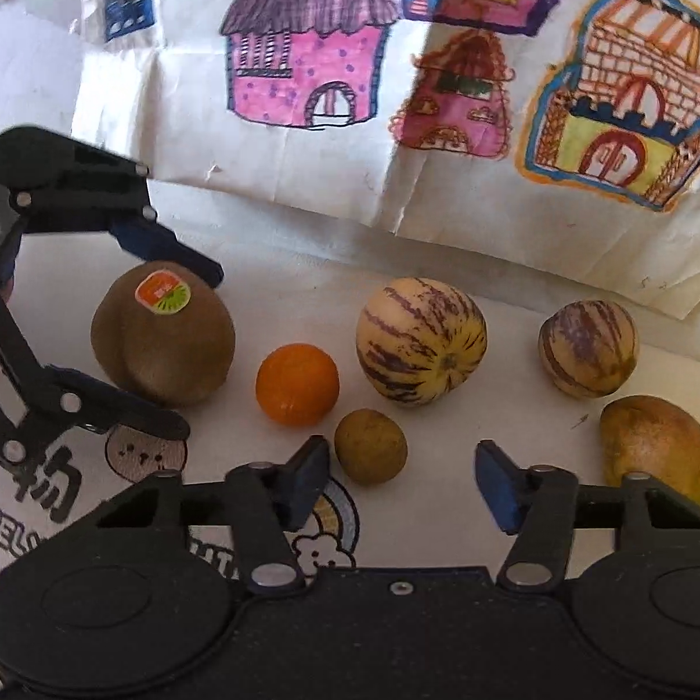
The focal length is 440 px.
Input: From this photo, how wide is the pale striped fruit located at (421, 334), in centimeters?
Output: 5.1
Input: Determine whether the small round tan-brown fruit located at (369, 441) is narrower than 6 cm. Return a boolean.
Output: true
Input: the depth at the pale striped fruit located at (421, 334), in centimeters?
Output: 15.8
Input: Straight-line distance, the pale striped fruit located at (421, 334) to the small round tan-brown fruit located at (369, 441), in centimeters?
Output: 4.3
